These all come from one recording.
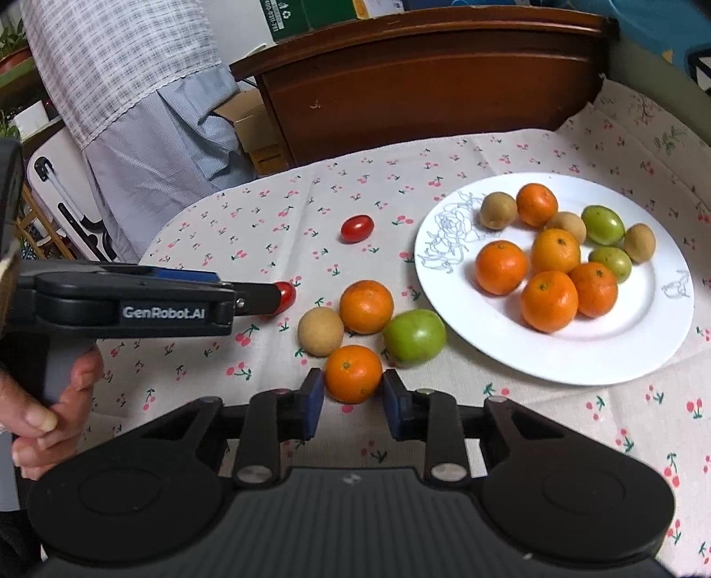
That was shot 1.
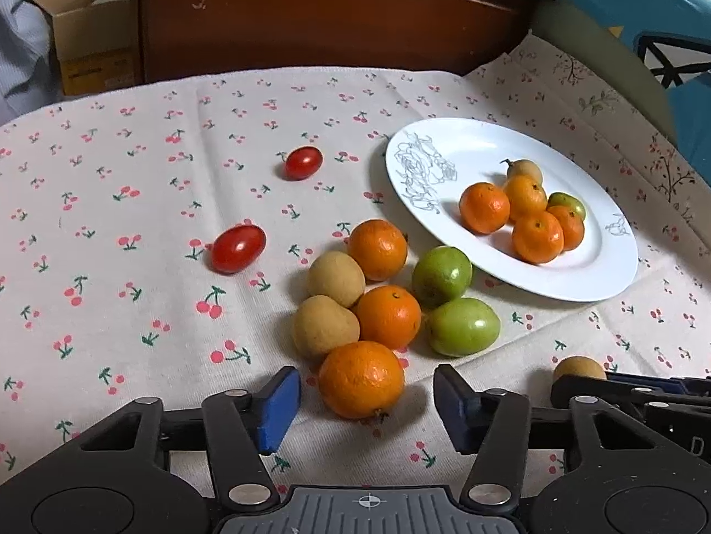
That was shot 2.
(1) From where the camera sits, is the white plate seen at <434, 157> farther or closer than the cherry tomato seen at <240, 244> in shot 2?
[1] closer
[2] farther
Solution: [2] farther
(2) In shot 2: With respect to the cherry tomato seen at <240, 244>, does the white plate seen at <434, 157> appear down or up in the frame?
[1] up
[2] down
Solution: [1] up
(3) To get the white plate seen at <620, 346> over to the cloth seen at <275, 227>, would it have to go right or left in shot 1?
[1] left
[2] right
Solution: [1] left
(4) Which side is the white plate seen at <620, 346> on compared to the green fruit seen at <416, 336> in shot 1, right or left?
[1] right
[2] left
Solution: [1] right
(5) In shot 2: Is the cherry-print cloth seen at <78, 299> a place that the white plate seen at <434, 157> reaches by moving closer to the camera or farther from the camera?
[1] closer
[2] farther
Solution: [1] closer
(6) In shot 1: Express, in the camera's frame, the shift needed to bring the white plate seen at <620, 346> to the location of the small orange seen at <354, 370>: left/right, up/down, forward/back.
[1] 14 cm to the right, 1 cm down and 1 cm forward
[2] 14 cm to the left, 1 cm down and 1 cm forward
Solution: [2] 14 cm to the left, 1 cm down and 1 cm forward
